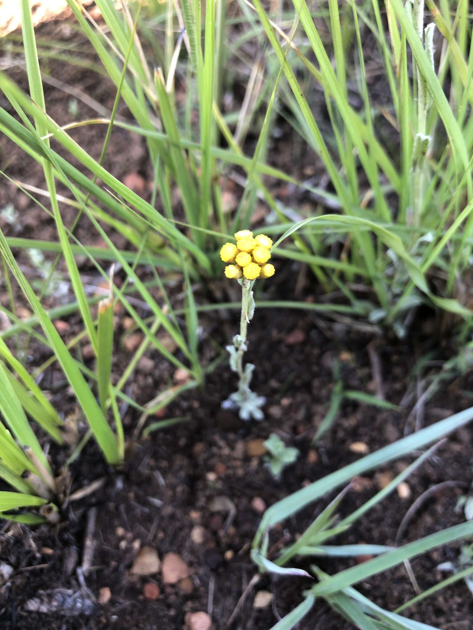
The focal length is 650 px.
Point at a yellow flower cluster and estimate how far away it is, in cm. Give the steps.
Position in the image: (248, 256)
Edges: (220, 255), (270, 257)
Size in the image = sqrt((270 - 220)^2 + (257 - 255)^2) = 50 px
True size: about 2.2 cm
Depth = focal length * true size / size in the image = 650 * 2.2 / 50 = 28.6 cm
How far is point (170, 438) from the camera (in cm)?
40.4
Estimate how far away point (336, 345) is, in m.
0.439
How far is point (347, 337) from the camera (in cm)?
44.1
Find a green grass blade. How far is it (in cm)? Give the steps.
Position in the image: (105, 348)
Edges: (104, 414), (110, 294)
Size in the image = sqrt((110 - 104)^2 + (414 - 294)^2) = 120 px
True size: about 6.1 cm
Depth = focal length * true size / size in the image = 650 * 6.1 / 120 = 33.0 cm
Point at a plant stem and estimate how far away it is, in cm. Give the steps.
Position in the image: (243, 322)
Edges: (240, 378), (245, 278)
Size in the image = sqrt((245 - 240)^2 + (378 - 278)^2) = 100 px
True size: about 4.7 cm
Depth = focal length * true size / size in the image = 650 * 4.7 / 100 = 30.6 cm
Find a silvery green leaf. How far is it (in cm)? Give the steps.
Position in the image: (276, 568)
Edges: (251, 557), (313, 579)
Size in the image = sqrt((313 - 251)^2 + (579 - 557)^2) = 66 px
True size: about 3.3 cm
Depth = focal length * true size / size in the image = 650 * 3.3 / 66 = 32.5 cm
